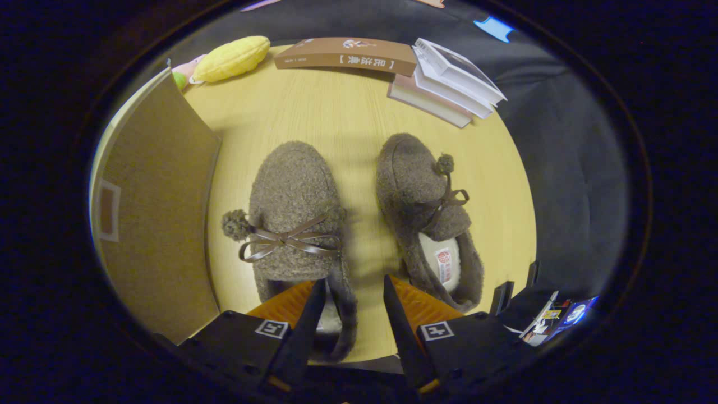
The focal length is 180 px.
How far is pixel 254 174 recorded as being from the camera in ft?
0.614

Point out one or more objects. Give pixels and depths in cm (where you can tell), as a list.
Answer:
- brown storage box (157,197)
- yellow plush toy (232,57)
- wooden table (348,112): 24.0 cm
- brown book (345,55)

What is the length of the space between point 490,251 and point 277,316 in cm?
31.1

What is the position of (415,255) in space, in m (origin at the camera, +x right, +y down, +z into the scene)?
(0.048, 0.048, 0.157)

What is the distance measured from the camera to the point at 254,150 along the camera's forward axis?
19.3cm

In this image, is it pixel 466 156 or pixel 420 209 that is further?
pixel 466 156

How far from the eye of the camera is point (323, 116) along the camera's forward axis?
228 millimetres

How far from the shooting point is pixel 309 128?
21.8 cm

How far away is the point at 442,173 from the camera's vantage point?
16.0 cm

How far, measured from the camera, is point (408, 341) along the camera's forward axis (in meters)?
0.061

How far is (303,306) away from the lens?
9.3cm

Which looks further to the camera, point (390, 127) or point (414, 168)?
point (390, 127)

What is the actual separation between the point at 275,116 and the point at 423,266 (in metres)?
0.282

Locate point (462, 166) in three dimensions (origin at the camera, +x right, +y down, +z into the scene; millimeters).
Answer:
(168, -82, 272)

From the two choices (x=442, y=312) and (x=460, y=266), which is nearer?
(x=442, y=312)

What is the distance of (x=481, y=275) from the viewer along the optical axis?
14.9cm

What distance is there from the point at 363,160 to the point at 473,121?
12.74 inches

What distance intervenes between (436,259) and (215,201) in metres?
0.259
